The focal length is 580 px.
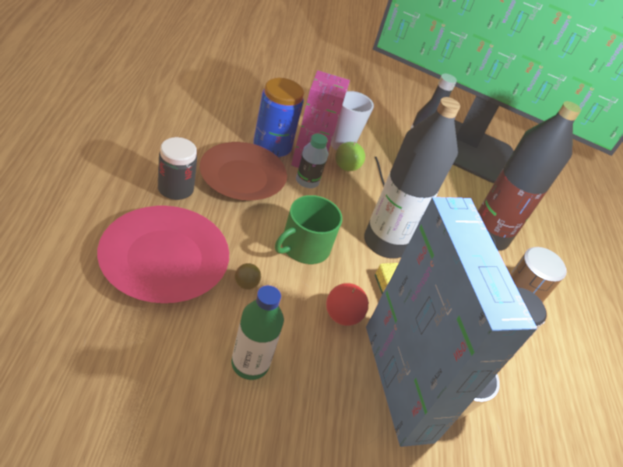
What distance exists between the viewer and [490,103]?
4.162ft

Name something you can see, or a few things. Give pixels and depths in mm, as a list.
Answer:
- jar [177, 168]: 977 mm
- ball [248, 275]: 907 mm
- bottle [413, 180]: 923 mm
- box [445, 321]: 693 mm

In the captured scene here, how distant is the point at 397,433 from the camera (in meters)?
0.816

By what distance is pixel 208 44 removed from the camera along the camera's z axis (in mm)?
1418

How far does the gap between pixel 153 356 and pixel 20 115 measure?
587 millimetres

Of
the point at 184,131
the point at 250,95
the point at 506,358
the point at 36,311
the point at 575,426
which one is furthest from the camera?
the point at 250,95

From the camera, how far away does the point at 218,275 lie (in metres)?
0.921

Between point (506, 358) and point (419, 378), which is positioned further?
point (419, 378)

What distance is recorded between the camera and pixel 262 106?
1108 millimetres

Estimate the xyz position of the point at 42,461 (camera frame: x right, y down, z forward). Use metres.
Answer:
(-0.324, 0.274, 0.695)

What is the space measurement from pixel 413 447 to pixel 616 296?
1.879ft

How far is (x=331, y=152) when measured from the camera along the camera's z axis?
4.039ft

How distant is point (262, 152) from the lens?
1154mm

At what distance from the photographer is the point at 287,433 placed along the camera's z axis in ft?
2.581

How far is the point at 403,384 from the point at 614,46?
77.1cm

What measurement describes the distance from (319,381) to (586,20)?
830 millimetres

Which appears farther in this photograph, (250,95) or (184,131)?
(250,95)

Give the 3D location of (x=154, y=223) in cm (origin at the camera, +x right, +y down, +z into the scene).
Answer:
(-26.5, -1.6, 97.7)
